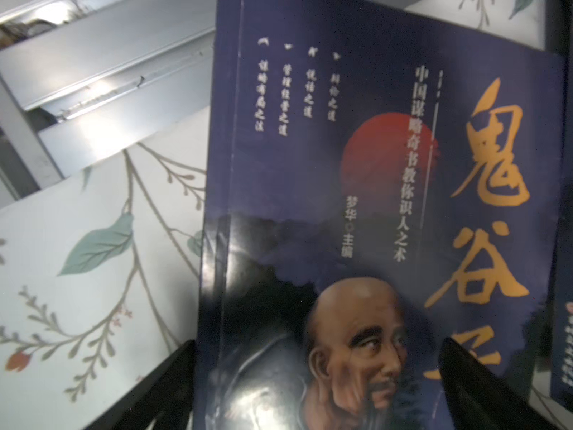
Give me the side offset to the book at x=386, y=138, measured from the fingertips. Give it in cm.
2.5 cm right
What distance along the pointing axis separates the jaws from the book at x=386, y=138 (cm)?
2.8 cm
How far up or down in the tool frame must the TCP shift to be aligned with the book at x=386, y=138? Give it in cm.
7.2 cm up
